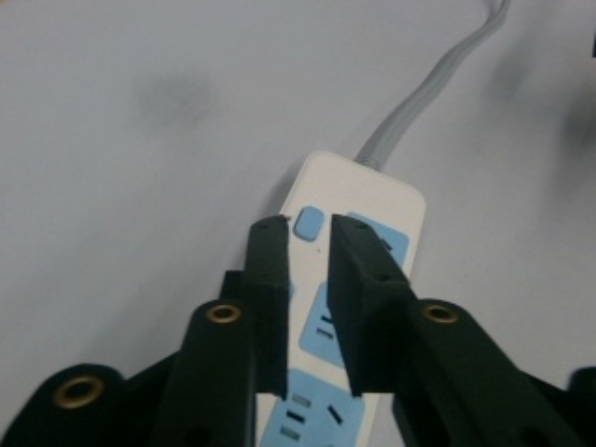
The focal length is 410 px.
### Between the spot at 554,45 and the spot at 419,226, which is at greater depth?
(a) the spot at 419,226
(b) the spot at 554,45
b

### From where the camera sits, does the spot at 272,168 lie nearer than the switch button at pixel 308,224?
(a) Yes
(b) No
b

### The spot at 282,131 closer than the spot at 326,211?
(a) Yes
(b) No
b

